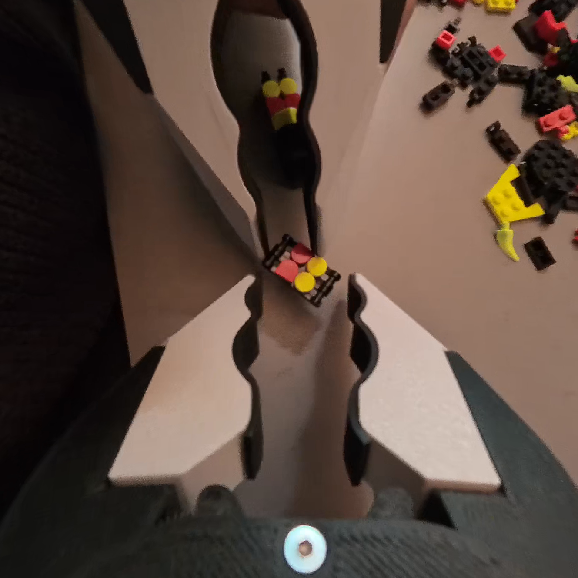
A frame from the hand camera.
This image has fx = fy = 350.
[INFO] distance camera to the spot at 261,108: 17.4 centimeters
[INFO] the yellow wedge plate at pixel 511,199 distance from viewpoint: 17.9 centimeters
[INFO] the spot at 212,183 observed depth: 11.9 centimeters
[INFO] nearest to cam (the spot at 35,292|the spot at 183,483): the spot at 183,483
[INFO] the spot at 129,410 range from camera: 7.6 centimeters
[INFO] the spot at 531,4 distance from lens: 20.2 centimeters
